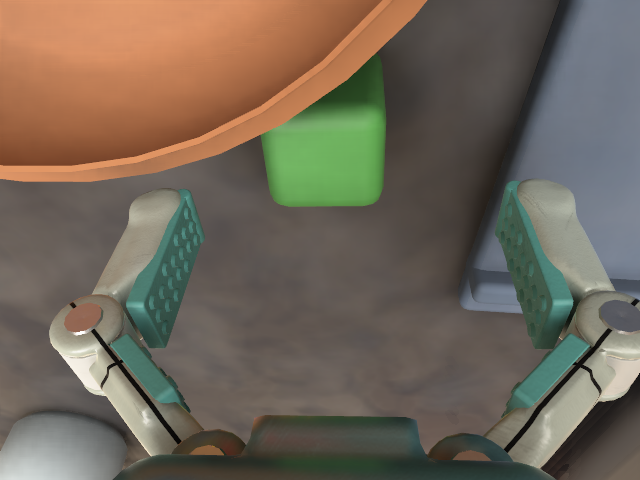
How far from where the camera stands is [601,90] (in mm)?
127

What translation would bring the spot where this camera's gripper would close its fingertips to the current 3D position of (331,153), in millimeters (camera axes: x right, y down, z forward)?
(-3, -12, -4)

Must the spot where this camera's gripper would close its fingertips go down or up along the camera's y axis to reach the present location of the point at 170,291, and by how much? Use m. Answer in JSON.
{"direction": "down", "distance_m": 0.018}

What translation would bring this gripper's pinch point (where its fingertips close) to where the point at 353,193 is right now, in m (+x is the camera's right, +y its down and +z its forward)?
(0.002, -0.004, 0.004)

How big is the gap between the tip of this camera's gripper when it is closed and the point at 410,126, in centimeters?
4.5

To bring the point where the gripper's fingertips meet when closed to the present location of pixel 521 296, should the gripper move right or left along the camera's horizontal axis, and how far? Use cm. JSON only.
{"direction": "right", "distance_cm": 3.5}

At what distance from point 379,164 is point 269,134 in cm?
2.6

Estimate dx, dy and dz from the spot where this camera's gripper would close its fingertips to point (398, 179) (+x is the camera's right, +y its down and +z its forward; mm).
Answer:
(19, -12, 45)

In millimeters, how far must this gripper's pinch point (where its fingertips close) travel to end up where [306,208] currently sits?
57

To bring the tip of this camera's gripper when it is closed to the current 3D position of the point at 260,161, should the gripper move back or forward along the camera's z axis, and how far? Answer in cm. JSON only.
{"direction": "forward", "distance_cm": 4.3}

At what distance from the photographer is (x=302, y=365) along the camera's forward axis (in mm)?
247

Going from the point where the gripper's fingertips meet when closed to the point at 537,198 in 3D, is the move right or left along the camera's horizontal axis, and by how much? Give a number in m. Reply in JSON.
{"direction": "right", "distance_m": 0.038}

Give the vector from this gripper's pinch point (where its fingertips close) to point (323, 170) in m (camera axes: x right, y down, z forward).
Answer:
(-0.005, -0.009, -0.001)

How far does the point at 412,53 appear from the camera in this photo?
135 millimetres

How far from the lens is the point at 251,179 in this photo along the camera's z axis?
168 millimetres

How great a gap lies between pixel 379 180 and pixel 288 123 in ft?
0.09

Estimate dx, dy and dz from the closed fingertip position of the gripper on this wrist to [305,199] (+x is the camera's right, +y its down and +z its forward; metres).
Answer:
(-0.010, -0.002, 0.006)

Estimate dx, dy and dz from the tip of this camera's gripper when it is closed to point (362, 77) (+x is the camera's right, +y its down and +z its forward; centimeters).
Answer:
(0.4, -3.0, -0.1)

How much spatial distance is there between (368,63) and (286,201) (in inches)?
1.54

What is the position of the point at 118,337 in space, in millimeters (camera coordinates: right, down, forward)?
(-36, 17, 91)
